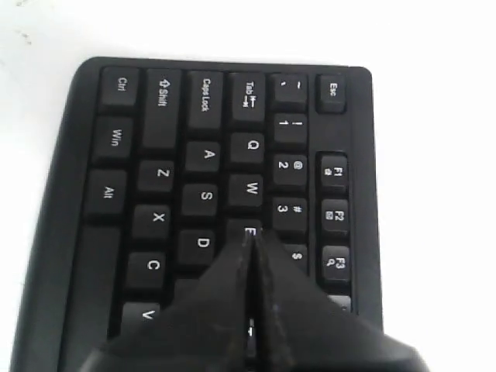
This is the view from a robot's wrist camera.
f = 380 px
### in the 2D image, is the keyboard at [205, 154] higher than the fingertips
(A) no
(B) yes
B

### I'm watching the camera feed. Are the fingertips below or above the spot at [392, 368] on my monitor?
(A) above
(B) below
A

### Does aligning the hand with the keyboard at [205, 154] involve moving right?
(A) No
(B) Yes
A

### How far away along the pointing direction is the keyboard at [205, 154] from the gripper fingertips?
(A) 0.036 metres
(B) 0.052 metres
B

